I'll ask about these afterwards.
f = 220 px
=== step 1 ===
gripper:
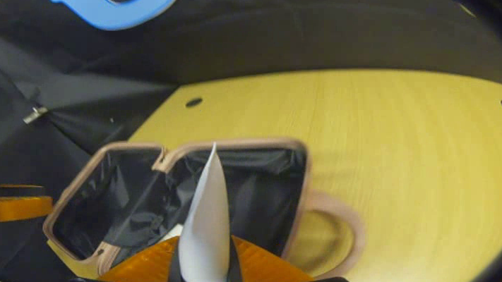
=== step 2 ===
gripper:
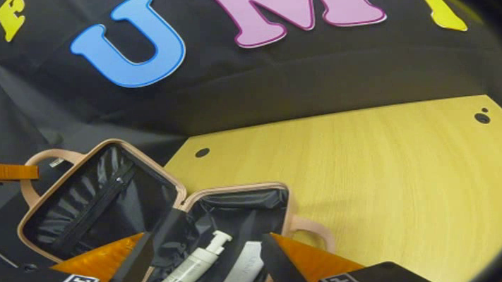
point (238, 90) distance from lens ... 0.600 m
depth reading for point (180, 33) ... 0.457 m
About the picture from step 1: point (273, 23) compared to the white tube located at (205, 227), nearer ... the white tube located at (205, 227)
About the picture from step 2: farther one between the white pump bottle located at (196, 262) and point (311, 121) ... point (311, 121)
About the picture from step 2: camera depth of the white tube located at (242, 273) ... 0.271 m
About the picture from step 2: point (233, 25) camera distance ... 0.445 m
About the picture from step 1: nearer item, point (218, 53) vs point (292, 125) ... point (292, 125)
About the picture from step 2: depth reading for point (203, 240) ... 0.371 m
